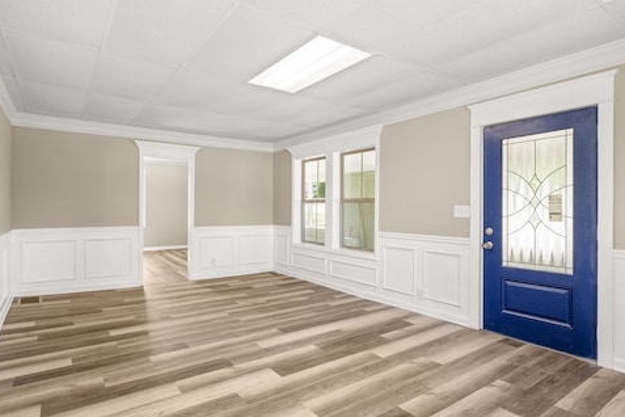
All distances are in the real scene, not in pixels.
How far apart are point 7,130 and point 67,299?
222 centimetres

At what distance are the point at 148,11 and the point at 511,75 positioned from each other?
10.2 ft

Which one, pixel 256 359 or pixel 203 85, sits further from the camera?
pixel 203 85

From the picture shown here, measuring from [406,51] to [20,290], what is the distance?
554 centimetres

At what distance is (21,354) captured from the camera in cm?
293

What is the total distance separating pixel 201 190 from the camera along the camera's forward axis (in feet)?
20.6

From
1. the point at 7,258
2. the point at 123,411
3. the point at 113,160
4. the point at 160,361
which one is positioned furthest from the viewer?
the point at 113,160

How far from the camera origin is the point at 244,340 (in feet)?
11.0

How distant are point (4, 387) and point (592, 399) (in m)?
3.93

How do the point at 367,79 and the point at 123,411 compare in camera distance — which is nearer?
the point at 123,411

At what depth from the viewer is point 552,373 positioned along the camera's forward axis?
2.78 meters

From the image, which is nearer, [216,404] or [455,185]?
[216,404]

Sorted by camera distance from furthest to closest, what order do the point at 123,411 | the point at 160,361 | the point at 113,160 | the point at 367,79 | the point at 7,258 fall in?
the point at 113,160 > the point at 7,258 > the point at 367,79 > the point at 160,361 > the point at 123,411

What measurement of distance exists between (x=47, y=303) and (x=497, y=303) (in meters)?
5.22

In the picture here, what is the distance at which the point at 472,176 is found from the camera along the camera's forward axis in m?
3.83

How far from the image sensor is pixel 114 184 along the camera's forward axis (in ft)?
17.9

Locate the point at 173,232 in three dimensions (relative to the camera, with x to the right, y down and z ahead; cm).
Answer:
(-404, 71, 1045)

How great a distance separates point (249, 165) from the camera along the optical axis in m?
6.82

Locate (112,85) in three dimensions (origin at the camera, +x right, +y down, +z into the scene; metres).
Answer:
(-2.06, -1.25, 3.70)

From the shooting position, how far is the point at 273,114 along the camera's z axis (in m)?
4.91

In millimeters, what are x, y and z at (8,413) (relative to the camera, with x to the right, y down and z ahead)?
(-1811, 1221, 2090)

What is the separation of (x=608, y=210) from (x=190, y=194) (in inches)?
218

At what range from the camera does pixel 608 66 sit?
9.66 ft
